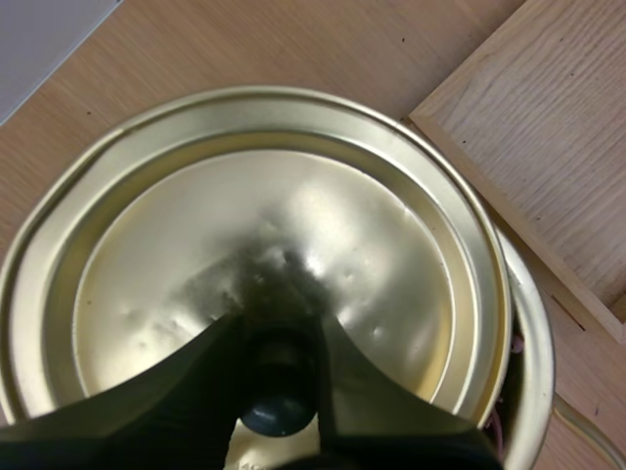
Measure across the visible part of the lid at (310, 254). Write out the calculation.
Real size ≈ 16.3 cm
Endpoints: (10, 253), (501, 256)
Size in the image = √((501 - 10)² + (256 - 253)²) = 491 px
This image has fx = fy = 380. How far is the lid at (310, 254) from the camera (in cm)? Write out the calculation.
Distance = focal length × real size / size in the image = 380 × 16.3 / 491 = 12.6 cm
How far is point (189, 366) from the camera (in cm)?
8.6
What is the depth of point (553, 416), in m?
0.220
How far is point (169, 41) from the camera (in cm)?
20.2
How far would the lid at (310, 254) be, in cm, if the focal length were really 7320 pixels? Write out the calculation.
Distance = focal length × real size / size in the image = 7320 × 16.3 / 491 = 243.0 cm
